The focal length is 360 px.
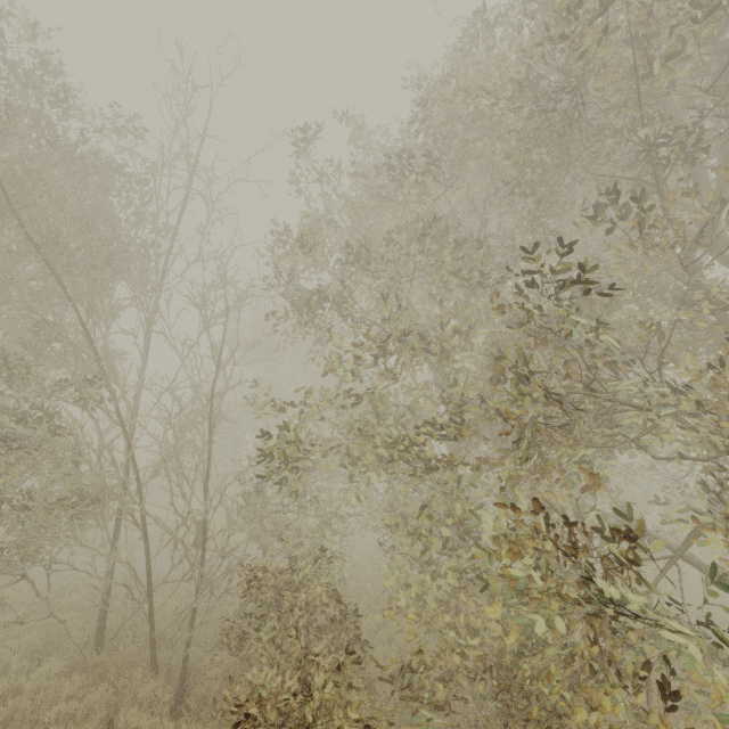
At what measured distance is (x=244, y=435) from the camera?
66.7 feet

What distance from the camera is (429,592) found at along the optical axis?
17.7 feet

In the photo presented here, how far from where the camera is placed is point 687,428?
4836mm

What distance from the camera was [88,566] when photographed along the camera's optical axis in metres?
12.5

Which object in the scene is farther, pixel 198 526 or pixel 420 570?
pixel 198 526

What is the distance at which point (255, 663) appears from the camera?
732 centimetres

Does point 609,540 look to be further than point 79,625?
No

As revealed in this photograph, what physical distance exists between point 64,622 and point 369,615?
22.7ft

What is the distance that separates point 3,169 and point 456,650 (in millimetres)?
10323

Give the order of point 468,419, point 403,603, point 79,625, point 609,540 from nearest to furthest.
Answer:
point 609,540 < point 403,603 < point 468,419 < point 79,625

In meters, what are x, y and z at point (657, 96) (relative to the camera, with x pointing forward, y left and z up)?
(5.73, -4.61, 4.22)

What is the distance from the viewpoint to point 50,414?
259 inches

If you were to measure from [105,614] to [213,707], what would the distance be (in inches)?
117

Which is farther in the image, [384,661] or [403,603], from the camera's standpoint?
[384,661]

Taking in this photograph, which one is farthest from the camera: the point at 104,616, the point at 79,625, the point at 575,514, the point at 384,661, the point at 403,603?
the point at 79,625

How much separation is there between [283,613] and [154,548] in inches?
412

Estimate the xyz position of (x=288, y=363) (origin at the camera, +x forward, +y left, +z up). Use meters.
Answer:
(24.86, 5.17, 0.04)

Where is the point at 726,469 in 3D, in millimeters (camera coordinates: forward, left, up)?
(3604, -3575, -1042)

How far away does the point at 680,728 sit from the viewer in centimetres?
654

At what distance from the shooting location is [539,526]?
321 centimetres

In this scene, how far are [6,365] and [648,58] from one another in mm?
10540

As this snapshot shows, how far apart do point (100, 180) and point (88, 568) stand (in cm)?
1225

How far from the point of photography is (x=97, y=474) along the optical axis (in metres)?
6.20
